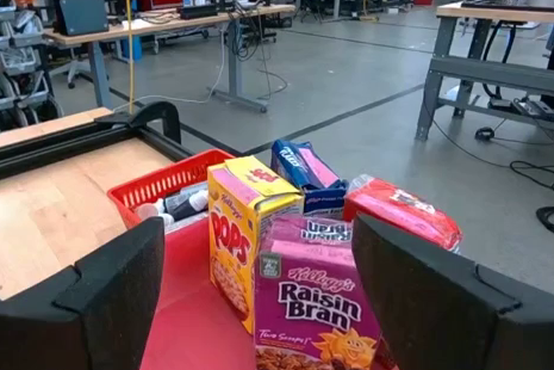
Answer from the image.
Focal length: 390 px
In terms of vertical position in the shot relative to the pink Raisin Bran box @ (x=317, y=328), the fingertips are further up.
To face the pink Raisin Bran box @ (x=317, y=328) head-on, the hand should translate 1.9 inches to the right and 4.6 inches down.
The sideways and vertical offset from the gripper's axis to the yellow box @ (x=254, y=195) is 0.5 inches to the right and 2.2 inches down.
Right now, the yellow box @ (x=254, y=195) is 6.1 inches from the gripper tips.
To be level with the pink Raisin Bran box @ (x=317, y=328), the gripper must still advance 3.4 inches.
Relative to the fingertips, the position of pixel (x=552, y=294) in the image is lower.
